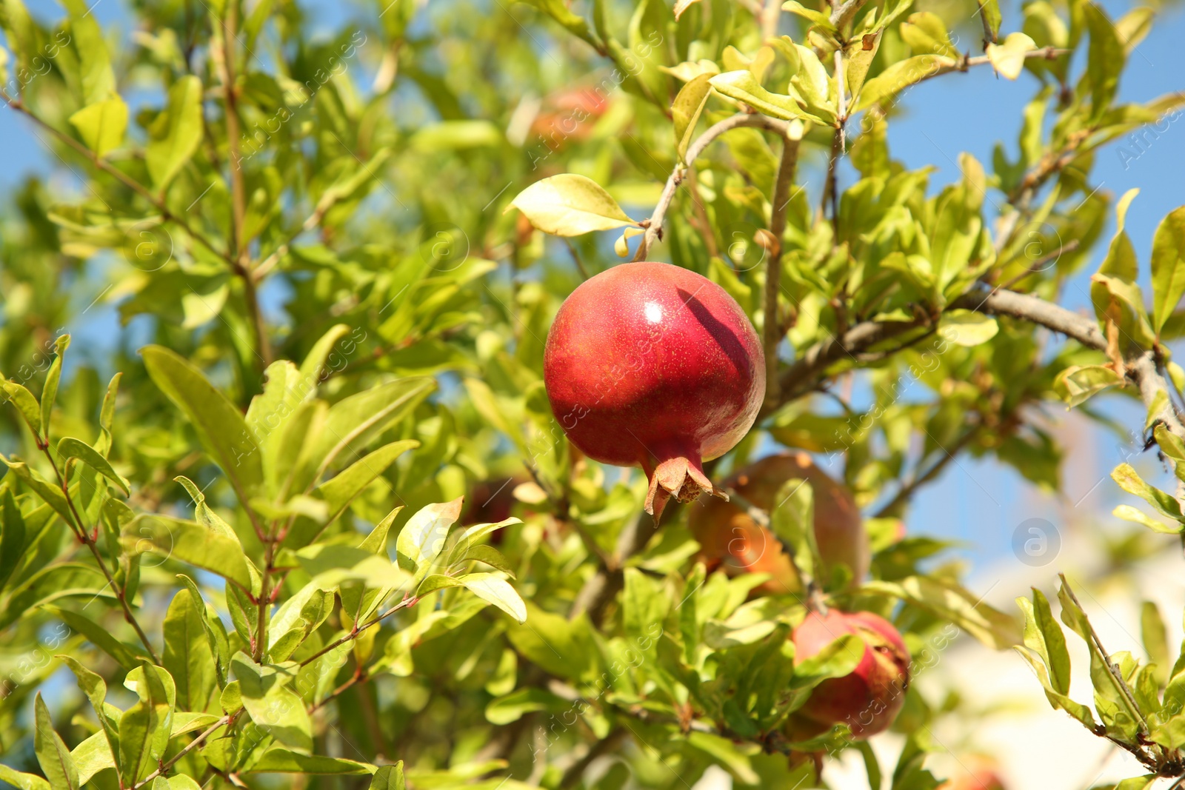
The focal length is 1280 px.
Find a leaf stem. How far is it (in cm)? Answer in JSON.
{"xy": [100, 558], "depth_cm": 49.5}
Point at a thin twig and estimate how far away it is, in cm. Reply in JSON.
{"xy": [776, 262], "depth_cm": 53.0}
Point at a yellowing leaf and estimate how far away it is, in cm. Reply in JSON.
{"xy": [570, 206], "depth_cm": 46.5}
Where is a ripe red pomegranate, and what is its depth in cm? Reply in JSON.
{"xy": [655, 373], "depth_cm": 44.7}
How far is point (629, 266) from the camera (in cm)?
46.9
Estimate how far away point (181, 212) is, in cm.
70.0
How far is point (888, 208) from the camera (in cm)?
59.5
